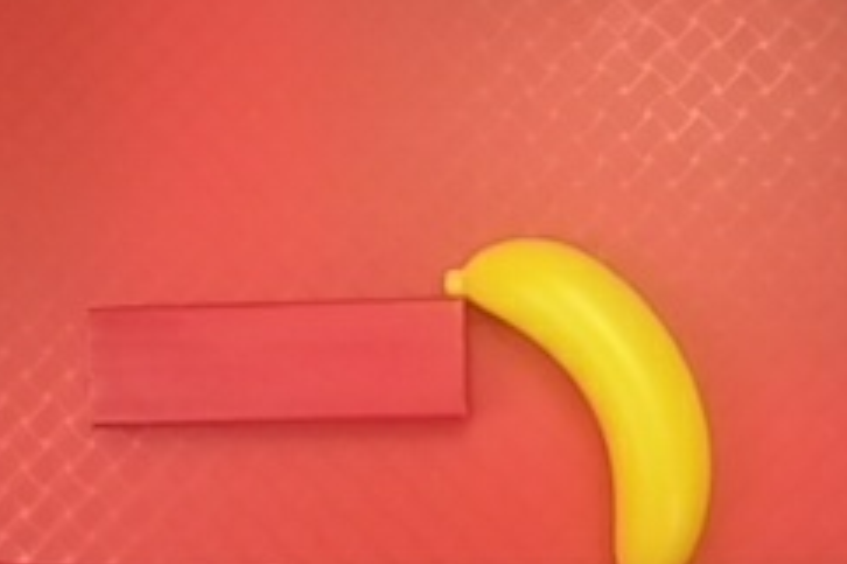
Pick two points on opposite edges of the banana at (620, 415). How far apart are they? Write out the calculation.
Physical size ~ 8.3 cm
Endpoints: (517, 242), (698, 546)
Size in the image = sqrt((698 - 517)**2 + (546 - 242)**2) = 354 px
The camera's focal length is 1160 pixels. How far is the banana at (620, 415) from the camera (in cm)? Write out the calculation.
Distance from the camera = focal length * physical size / size in the image = 1160 * 8.3 / 354 = 27.2 cm
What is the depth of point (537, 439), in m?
0.28
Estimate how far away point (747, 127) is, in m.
0.29
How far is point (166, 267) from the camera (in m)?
0.28
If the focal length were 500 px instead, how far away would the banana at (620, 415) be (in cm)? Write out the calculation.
Distance from the camera = focal length * physical size / size in the image = 500 * 8.3 / 354 = 11.7 cm
